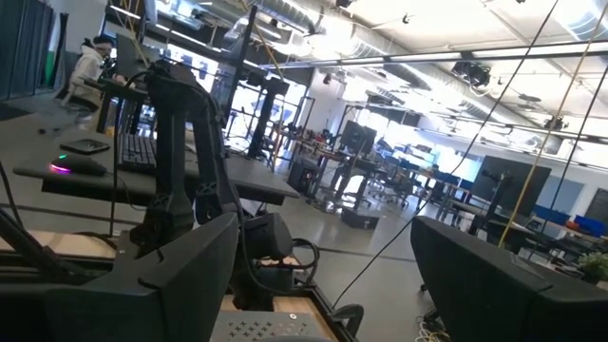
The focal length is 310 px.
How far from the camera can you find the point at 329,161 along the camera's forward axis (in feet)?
16.585

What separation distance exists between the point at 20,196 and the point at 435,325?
343.0cm

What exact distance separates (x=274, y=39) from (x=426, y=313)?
4621mm

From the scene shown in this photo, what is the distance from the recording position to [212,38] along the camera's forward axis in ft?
15.780

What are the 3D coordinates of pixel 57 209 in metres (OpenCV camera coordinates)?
(-1.873, 0.283, 2.338)

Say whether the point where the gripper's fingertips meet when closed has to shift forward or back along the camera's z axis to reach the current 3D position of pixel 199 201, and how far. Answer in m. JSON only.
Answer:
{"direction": "forward", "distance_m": 0.410}

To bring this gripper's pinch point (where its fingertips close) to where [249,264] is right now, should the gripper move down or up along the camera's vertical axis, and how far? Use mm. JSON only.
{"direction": "down", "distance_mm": 132}

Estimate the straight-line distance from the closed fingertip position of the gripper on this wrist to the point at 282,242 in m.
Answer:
0.411

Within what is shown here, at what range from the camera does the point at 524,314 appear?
0.059 meters

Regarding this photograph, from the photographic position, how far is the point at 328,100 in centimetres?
531.2

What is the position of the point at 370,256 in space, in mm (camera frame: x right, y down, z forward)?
(794, 970, 3573)

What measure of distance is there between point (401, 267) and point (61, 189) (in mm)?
3461

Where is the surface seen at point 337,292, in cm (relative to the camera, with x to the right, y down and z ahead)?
(30.0, 99.5, 255.8)

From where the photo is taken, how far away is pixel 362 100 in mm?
5340

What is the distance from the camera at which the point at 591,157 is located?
14.063ft

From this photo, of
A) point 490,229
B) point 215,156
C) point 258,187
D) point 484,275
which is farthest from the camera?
point 490,229

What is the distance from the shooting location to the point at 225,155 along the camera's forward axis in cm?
57.4

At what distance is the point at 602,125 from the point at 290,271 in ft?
18.625

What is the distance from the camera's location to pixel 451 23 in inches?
152.37

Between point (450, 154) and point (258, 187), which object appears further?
point (450, 154)

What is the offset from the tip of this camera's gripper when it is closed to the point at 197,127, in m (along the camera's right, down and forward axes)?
(-0.191, -0.096, 0.422)

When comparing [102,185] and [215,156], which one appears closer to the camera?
[215,156]

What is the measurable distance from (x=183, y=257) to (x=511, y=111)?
582.2cm

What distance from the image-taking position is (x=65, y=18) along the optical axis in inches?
184.39

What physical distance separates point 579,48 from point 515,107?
2.776 metres

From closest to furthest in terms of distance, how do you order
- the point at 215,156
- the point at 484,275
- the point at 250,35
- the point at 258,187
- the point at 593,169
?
the point at 484,275
the point at 215,156
the point at 250,35
the point at 258,187
the point at 593,169
